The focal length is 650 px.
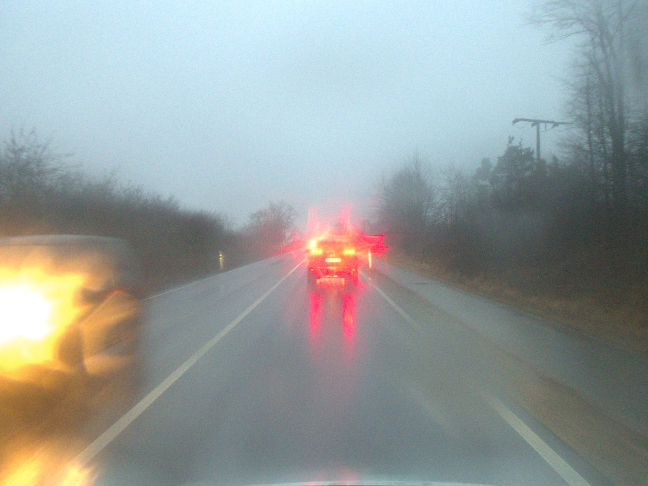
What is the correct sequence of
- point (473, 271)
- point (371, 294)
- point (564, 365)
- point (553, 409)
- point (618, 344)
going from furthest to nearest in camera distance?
point (473, 271) → point (371, 294) → point (618, 344) → point (564, 365) → point (553, 409)

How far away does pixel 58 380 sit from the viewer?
729 centimetres

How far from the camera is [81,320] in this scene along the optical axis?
24.2ft

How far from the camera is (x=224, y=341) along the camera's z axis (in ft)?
33.7

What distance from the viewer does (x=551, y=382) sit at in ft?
25.5

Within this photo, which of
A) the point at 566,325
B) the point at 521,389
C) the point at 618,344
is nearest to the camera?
the point at 521,389

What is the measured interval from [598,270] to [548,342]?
593cm

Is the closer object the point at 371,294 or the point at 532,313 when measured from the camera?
the point at 532,313

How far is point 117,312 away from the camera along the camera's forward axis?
26.9 ft

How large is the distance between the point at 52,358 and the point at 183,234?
43262 mm

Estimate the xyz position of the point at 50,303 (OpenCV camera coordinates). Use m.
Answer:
(-3.02, 0.64, 7.35)

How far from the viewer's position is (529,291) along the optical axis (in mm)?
20732

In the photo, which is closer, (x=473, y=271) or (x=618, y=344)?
(x=618, y=344)

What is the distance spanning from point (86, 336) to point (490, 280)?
1938 centimetres

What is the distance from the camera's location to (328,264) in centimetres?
2140

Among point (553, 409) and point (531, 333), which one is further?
point (531, 333)

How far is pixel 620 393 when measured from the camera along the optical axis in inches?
298

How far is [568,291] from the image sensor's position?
1796 cm

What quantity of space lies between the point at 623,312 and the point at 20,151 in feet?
136

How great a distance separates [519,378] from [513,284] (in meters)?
15.4

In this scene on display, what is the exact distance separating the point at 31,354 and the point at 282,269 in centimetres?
1415

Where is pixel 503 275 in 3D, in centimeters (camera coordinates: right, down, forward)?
(657, 114, 2373)

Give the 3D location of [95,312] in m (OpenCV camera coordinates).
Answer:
(-2.57, 0.74, 7.45)
